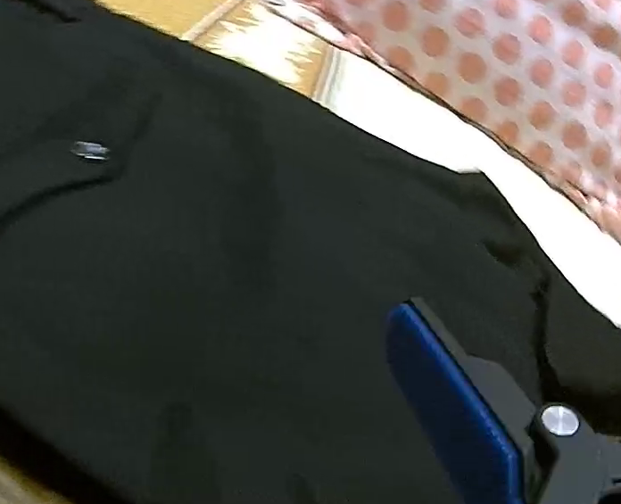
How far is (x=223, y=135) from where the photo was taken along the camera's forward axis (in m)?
0.244

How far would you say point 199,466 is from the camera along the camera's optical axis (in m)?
0.130

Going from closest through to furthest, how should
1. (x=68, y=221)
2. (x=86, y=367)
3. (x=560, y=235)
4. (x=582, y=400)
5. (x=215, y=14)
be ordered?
(x=86, y=367) → (x=68, y=221) → (x=582, y=400) → (x=215, y=14) → (x=560, y=235)

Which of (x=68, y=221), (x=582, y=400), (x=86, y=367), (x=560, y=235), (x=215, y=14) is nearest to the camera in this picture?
(x=86, y=367)

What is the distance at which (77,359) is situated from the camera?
0.419 feet

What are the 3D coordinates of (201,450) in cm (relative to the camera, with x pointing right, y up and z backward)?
(-2.5, -5.2, -13.4)

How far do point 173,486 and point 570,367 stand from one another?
0.750ft

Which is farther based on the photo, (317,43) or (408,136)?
(317,43)

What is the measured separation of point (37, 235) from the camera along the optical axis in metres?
0.143

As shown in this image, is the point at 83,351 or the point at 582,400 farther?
the point at 582,400

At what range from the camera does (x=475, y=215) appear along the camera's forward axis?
1.067 feet

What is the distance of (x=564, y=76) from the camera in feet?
1.624

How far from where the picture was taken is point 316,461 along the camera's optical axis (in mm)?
157

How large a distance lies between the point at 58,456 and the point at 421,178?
25.7 cm

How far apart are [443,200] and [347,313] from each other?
0.424 feet

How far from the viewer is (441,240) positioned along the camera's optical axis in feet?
0.954

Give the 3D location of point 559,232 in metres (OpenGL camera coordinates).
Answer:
(0.228, 0.008, -0.462)

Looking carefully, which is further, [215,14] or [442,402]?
[215,14]

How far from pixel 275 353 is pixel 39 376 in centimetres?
7.9

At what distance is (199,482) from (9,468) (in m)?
0.048

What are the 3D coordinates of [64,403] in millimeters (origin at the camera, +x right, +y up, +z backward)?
(-56, -38, -118)

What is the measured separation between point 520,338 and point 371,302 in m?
0.097

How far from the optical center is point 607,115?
511 millimetres
